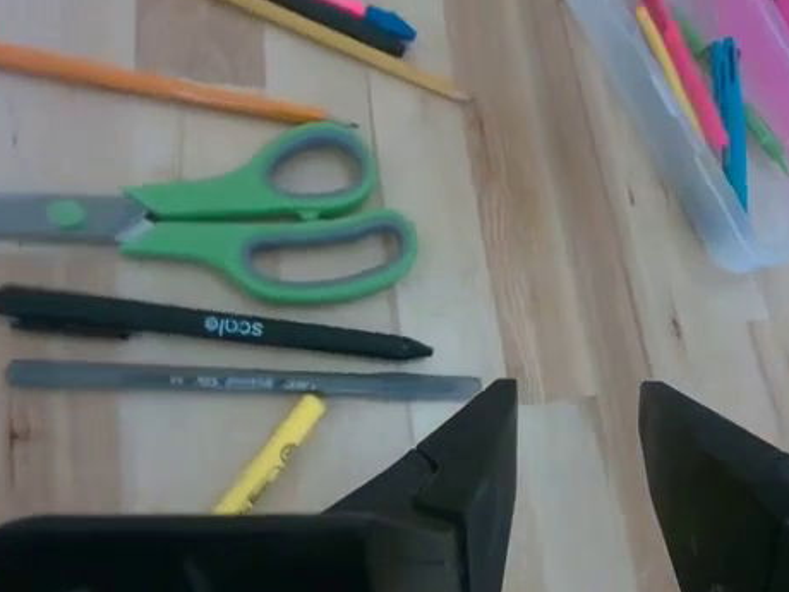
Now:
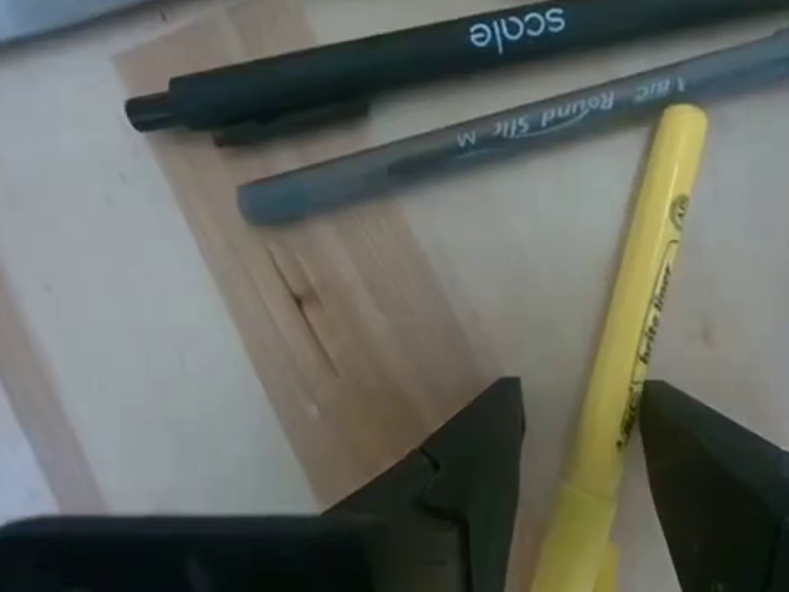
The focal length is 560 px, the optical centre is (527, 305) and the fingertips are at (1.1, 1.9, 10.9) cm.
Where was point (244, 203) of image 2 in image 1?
[12, 368]
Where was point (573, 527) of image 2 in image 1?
out of view
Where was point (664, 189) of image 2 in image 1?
[284, 438]
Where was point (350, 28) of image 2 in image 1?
[138, 292]
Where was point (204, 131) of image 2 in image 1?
[7, 315]
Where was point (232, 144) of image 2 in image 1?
[23, 328]
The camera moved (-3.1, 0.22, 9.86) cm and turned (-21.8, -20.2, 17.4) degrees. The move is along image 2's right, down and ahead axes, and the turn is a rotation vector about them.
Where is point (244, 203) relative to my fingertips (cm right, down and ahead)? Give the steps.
Match in image 1: (12, 368)
Lens distortion: too large to triangulate
Depth by eye ≈ 9.6 cm
Right of the camera = (x - centre x) × depth / focal length = (244 - 527) × 9.6 / 560 = -4.9 cm
Down from the camera = (y - centre y) × depth / focal length = (203 - 305) × 9.6 / 560 = -1.7 cm
Offset = (right, down, depth) - fingertips = (-4.9, -1.7, 9.6) - (1.1, 1.9, 10.9) = (-6.0, -3.6, -1.3) cm
Would closing now pinch that exact spot? no
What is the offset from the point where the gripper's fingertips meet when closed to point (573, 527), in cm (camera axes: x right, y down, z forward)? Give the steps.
Match in image 1: out of view, so can't triangulate
Depth by eye ≈ 9.5 cm
Right of the camera = (x - centre x) × depth / focal length = (573 - 527) × 9.5 / 560 = 0.8 cm
Down from the camera = (y - centre y) × depth / focal length = (527 - 305) × 9.5 / 560 = 3.8 cm
Offset = (right, down, depth) - fingertips = (0.8, 3.8, 9.5) - (1.1, 1.9, 10.9) = (-0.3, 1.9, -1.4) cm
Would closing now pinch that exact spot? maybe
